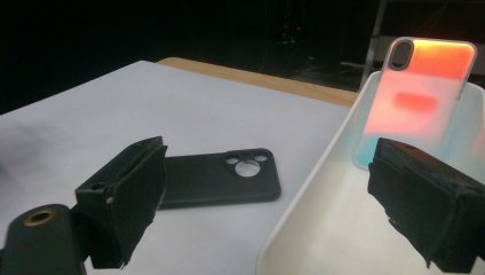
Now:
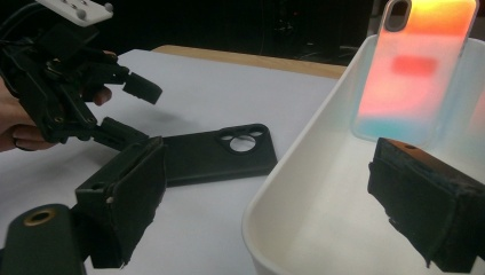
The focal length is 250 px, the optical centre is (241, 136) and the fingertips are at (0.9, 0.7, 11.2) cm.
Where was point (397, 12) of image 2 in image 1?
[400, 52]
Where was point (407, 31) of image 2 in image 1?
[409, 71]
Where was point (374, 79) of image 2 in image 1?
[377, 113]
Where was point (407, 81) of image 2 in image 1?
[408, 117]
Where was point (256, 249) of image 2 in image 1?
out of view
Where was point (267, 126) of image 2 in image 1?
[271, 151]
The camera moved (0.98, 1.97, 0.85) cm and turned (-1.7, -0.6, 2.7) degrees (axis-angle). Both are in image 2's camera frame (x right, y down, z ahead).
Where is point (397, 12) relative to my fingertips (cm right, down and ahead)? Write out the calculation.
Same point in image 1: (400, 52)
Lens distortion: small
With the camera's turn undone = (400, 52) rotated by (1.7, 0.6, -2.7) degrees = (401, 35)
Parallax in y = 35 - 12 = 23 px
Pixels from centre = 35 - 136 = -101 px
Depth = (focal length * move down - pixels from centre * move ahead) / parallax = (250 * 1.97 - (-101) * 0.85) / 23 = (492.5 - (-85.85)) / 23 = 578.35 / 23 = 25.1 cm
Right of the camera ~ 15.8 cm
Down from the camera ~ -12.7 cm
Offset = (right, down, depth) - fingertips = (15.8, -12.7, 25.1) - (0.9, 0.7, 11.2) = (14.9, -13.4, 13.9) cm
Is that point where the fingertips would close? no
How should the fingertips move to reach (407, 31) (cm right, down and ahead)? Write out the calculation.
Same point in image 1: (409, 71)
Lens distortion: small
With the camera's turn undone = (409, 71) rotated by (1.7, 0.6, -2.7) degrees = (411, 54)
Parallax in y = 54 - 31 = 23 px
Pixels from centre = 54 - 136 = -82 px
Depth = (focal length * move down - pixels from centre * move ahead) / parallax = (250 * 1.97 - (-82) * 0.85) / 23 = (492.5 - (-69.7)) / 23 = 562.2 / 23 = 24.4 cm
Right of the camera ~ 16.4 cm
Down from the camera ~ -10.4 cm
Offset = (right, down, depth) - fingertips = (16.4, -10.4, 24.4) - (0.9, 0.7, 11.2) = (15.5, -11.1, 13.2) cm
Is that point where the fingertips would close? no
